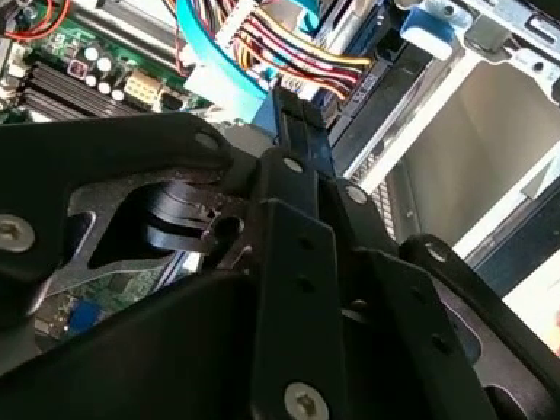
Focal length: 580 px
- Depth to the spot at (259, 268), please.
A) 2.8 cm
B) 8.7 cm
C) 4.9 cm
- B)
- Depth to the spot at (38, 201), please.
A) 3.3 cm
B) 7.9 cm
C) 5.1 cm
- B)
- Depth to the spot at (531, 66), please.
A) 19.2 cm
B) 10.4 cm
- A)
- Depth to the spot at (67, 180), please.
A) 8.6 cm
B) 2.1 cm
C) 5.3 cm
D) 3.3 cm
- A)
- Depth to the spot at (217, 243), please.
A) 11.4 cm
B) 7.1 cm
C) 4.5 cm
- A)
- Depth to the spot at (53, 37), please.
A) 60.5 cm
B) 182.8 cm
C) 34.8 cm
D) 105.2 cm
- C)
